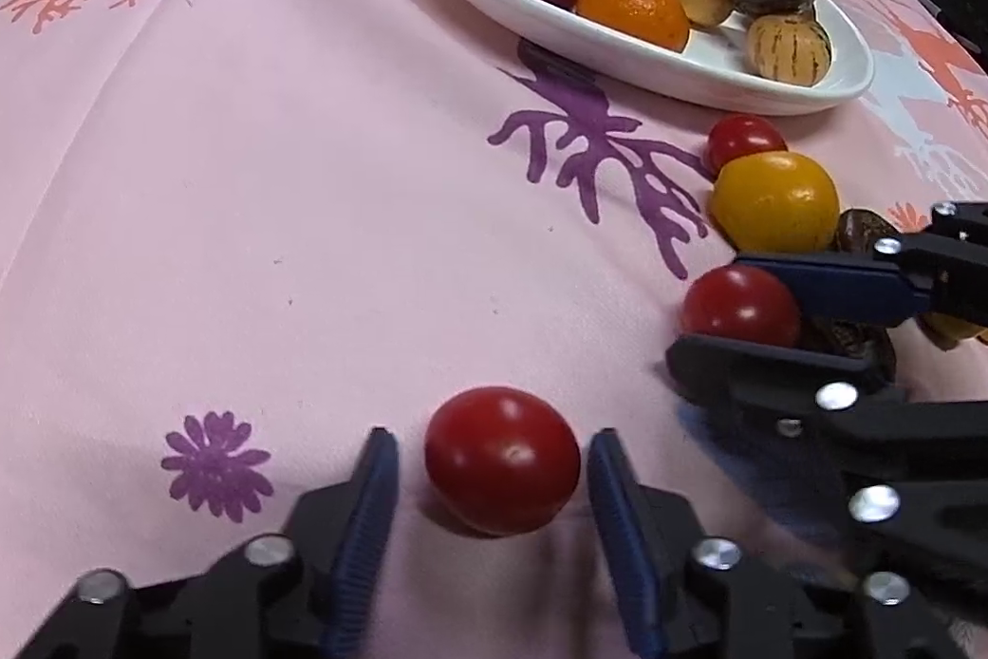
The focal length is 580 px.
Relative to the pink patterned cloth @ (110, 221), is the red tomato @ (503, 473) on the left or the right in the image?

Right

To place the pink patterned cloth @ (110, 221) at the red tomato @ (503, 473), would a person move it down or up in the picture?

Down

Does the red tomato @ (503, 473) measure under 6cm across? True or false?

True

